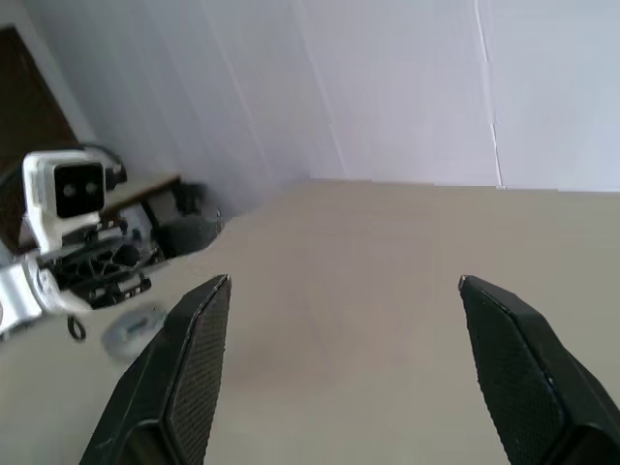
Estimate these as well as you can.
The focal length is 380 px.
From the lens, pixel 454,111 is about 60 cm away.
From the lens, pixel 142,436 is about 6 cm away.
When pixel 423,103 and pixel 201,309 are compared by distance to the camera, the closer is pixel 201,309.
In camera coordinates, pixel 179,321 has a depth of 8 cm.
